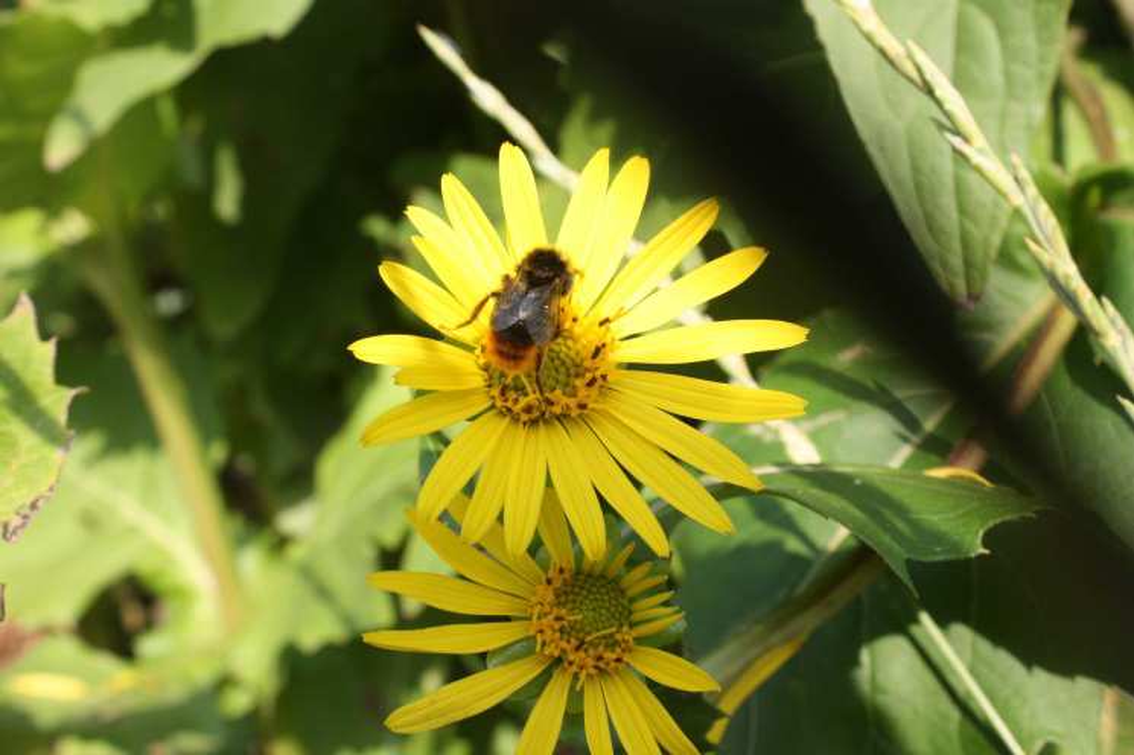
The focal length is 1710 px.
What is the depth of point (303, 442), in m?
0.423
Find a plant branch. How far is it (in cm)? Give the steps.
Pixel: (163, 398)
Opposite edges: (104, 156), (236, 626)
Span in the image = √((236 - 104)² + (626 - 156)²) = 488 px
Physical span ≈ 10.5 cm
Depth = focal length · physical span / span in the image = 1710 · 10.5 / 488 = 36.8 cm
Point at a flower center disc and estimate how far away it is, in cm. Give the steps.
Pixel: (553, 375)
Opposite edges: (492, 399), (609, 352)
Span in the image = √((609 - 492)² + (399 - 352)²) = 126 px
Physical span ≈ 1.6 cm
Depth = focal length · physical span / span in the image = 1710 · 1.6 / 126 = 21.7 cm
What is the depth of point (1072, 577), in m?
0.241
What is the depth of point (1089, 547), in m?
0.240
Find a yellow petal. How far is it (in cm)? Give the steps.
Pixel: (710, 341)
Opposite edges: (615, 352), (805, 331)
Span in the image = √((805 - 615)² + (352 - 331)²) = 191 px
Physical span ≈ 2.4 cm
Depth = focal length · physical span / span in the image = 1710 · 2.4 / 191 = 21.5 cm
